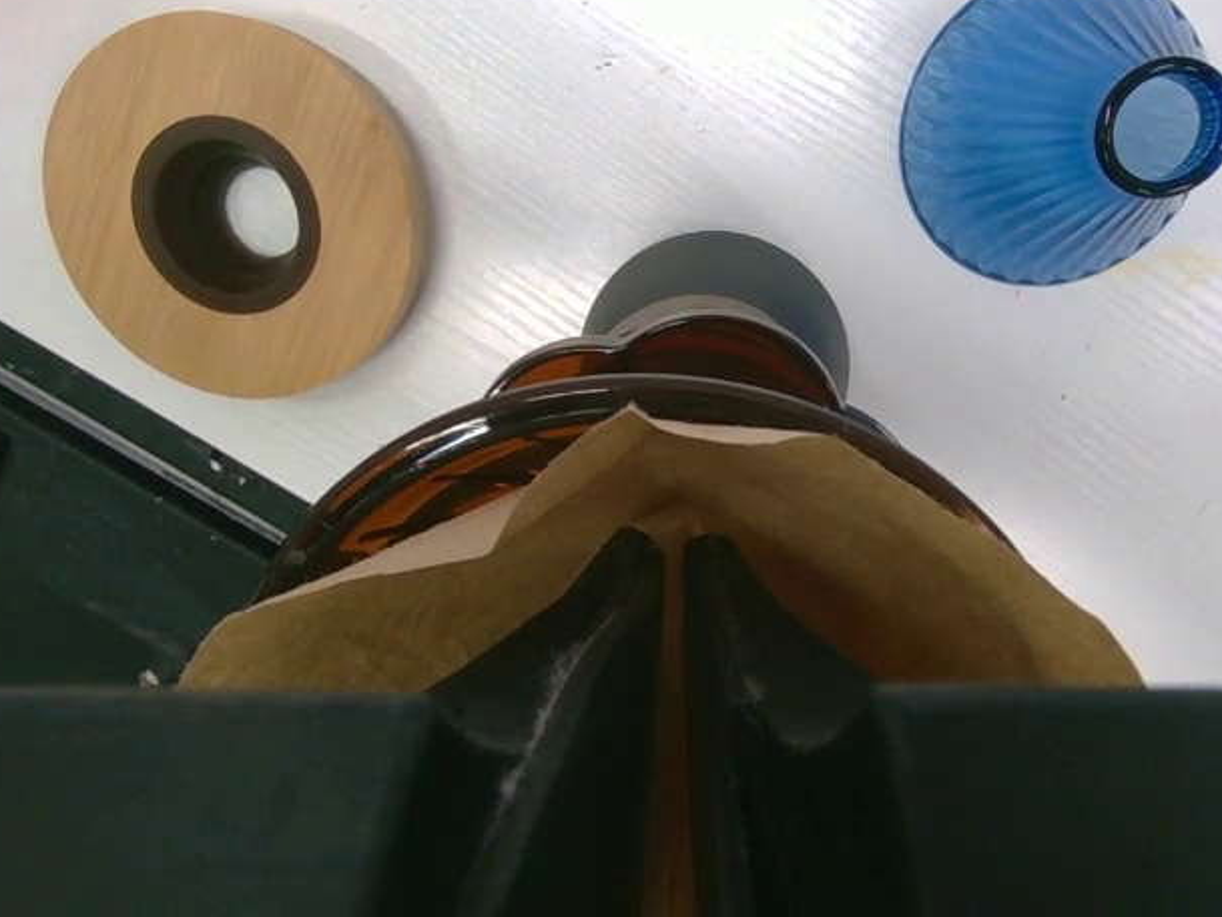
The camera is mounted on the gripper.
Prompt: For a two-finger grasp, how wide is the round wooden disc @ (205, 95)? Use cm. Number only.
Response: 12.1

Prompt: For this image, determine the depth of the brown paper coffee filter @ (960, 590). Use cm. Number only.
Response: 8.9

